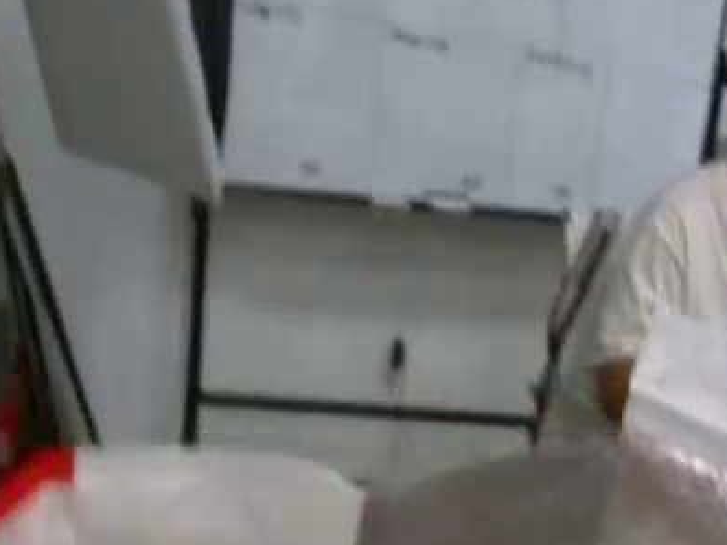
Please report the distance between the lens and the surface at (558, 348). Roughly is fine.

211 centimetres

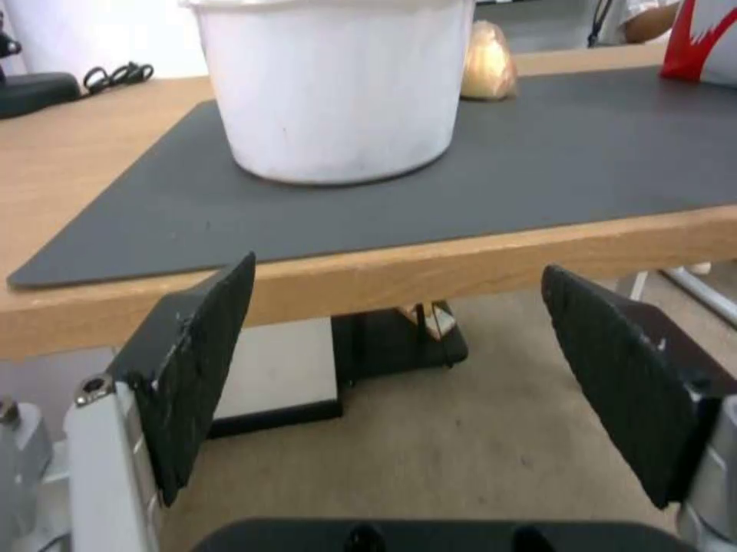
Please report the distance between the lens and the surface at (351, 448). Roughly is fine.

106 centimetres

